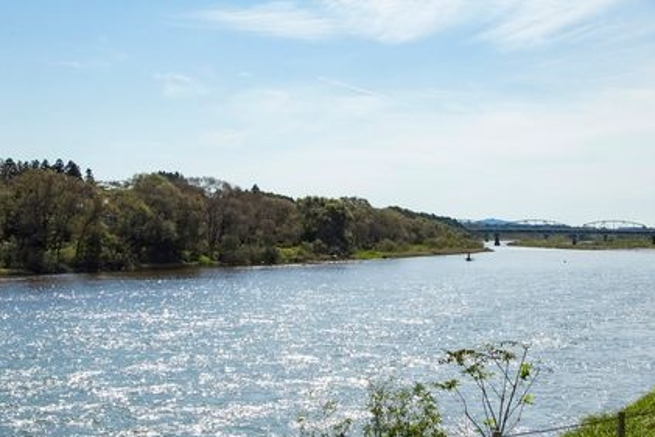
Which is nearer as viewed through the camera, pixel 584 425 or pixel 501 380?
pixel 584 425

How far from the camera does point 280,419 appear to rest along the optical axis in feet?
115

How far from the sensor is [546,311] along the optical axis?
75.8m

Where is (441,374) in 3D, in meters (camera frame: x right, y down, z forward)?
(6.63, 9.04, 44.10)

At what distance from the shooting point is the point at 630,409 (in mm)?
31288

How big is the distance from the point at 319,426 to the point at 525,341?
27515 millimetres

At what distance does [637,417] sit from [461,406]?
932 centimetres

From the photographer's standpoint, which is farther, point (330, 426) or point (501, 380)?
point (501, 380)

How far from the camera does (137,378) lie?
1762 inches

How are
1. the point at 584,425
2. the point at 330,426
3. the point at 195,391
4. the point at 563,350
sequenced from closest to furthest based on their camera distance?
the point at 584,425
the point at 330,426
the point at 195,391
the point at 563,350

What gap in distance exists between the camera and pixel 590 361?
4757 centimetres

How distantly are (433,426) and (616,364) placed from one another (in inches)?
988

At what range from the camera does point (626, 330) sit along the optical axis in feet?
202

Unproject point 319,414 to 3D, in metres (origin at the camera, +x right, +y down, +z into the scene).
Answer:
(-0.33, 9.13, 35.56)

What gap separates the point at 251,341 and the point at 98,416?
22.8m

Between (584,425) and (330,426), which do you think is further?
(330,426)

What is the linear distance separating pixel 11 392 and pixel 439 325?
36.5 m

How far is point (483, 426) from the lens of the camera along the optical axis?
107 feet

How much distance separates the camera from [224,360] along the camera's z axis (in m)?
50.6

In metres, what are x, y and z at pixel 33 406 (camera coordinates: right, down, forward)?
(-14.30, 9.18, 37.82)

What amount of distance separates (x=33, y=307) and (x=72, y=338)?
2368 cm

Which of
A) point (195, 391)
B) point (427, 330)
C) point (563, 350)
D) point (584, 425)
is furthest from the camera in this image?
point (427, 330)

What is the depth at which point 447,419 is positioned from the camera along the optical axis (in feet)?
112
